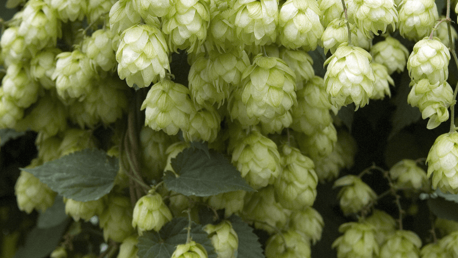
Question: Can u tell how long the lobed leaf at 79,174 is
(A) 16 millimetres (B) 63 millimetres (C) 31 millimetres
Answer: (B) 63 millimetres

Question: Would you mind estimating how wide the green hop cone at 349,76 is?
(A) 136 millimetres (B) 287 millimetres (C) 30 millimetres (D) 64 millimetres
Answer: (C) 30 millimetres

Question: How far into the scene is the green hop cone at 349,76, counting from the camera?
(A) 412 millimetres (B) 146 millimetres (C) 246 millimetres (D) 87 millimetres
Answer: (A) 412 millimetres

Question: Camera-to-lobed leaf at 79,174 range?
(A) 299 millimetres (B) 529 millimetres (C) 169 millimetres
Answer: (B) 529 millimetres

